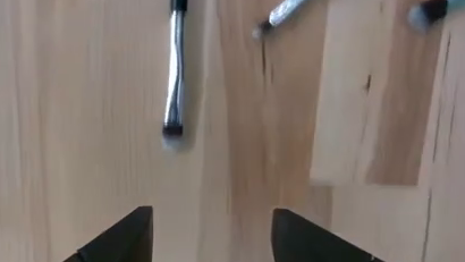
Along the direction of approach, how far does the brush seen at (429, 11) lie ahead of the tips?
(A) 9.1 centimeters
(B) 5.0 centimeters

(B) 5.0 centimeters

Exercise: find the lateral displacement from the fingertips to the brush seen at (429, 11).
(A) 8.2 centimeters to the left
(B) 8.2 centimeters to the right

(B) 8.2 centimeters to the right

As seen by the hand camera, should the hand move up or down to line up on the brush seen at (429, 11)?
(A) down
(B) up

(B) up

